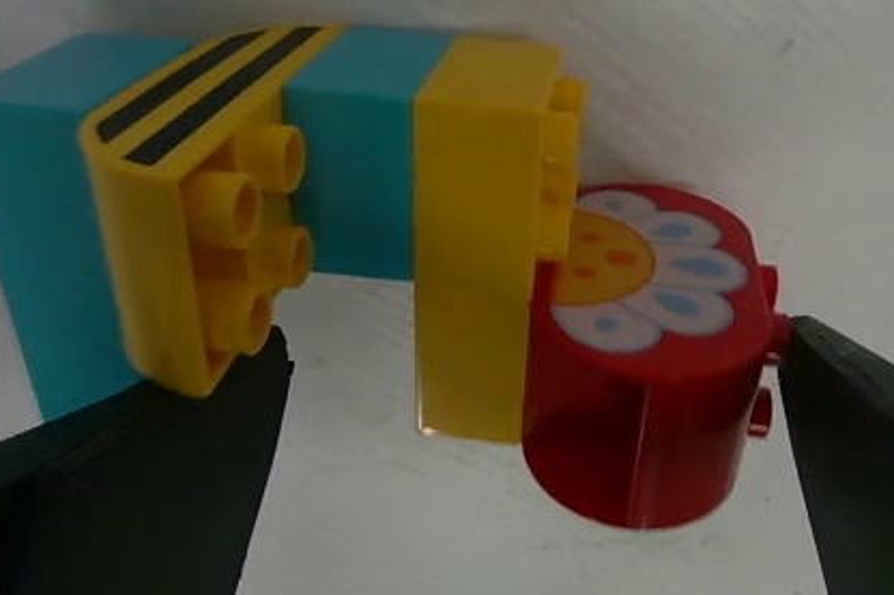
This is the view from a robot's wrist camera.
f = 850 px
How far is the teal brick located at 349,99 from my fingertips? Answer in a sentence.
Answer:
The straight-line distance between the gripper tips and the teal brick located at 349,99 is 5.6 centimeters.
